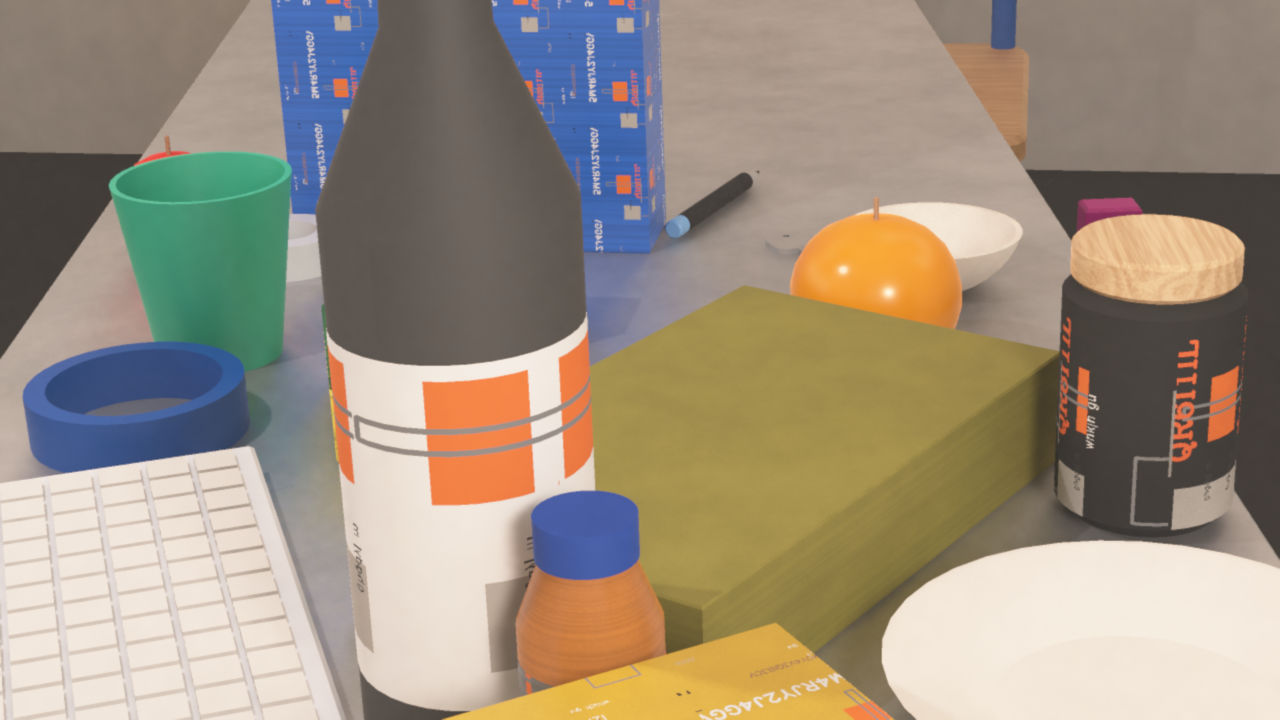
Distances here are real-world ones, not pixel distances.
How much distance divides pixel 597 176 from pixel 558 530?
0.55 meters

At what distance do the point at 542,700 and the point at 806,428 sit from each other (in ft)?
0.82

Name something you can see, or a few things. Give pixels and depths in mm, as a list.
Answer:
- jar (1150, 374): 774 mm
- pen (710, 204): 1179 mm

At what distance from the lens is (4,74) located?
12.574 ft

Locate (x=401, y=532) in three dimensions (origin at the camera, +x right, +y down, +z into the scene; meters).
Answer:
(-0.069, 0.050, 0.610)

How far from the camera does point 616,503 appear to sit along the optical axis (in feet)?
1.96

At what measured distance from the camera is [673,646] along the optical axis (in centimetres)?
67.7

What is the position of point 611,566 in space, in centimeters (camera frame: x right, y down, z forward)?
(-0.8, 5.7, 58.4)

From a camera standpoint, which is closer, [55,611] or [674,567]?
[674,567]

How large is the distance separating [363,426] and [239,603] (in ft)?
0.55

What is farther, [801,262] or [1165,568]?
[801,262]

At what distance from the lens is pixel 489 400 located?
1.944 ft

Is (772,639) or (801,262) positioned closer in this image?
(772,639)

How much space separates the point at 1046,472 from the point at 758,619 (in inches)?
8.35

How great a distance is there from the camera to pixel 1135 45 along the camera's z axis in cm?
346.2

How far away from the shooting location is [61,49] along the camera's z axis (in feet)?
12.45

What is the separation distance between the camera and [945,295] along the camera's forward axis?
0.93m

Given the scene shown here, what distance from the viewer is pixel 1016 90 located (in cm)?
228.0
